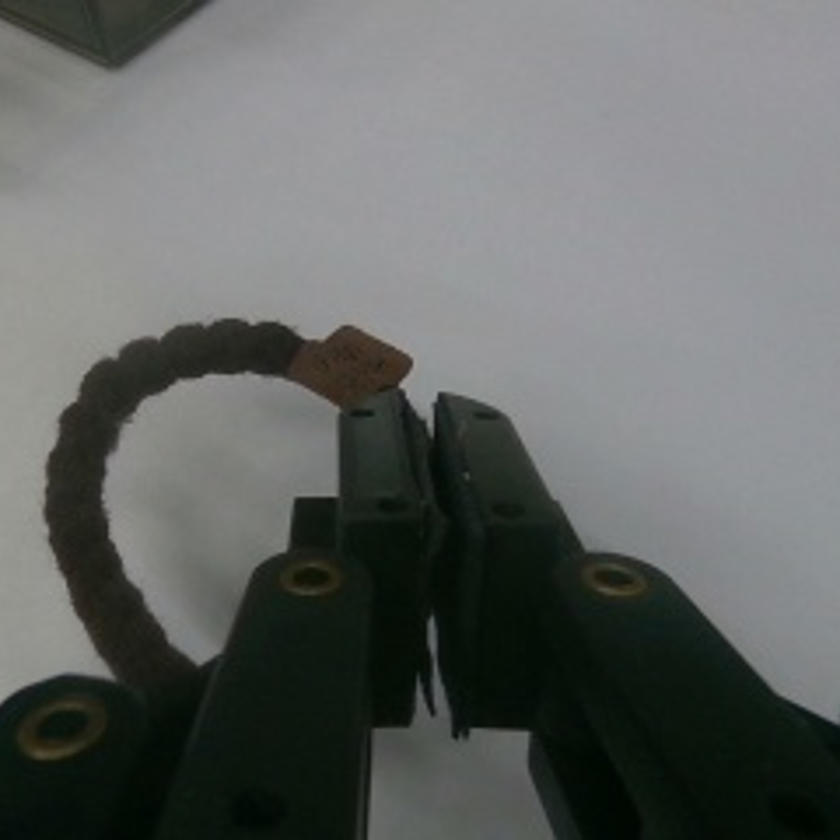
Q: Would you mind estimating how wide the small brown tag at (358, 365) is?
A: About 0.6 inches, judging by the image.
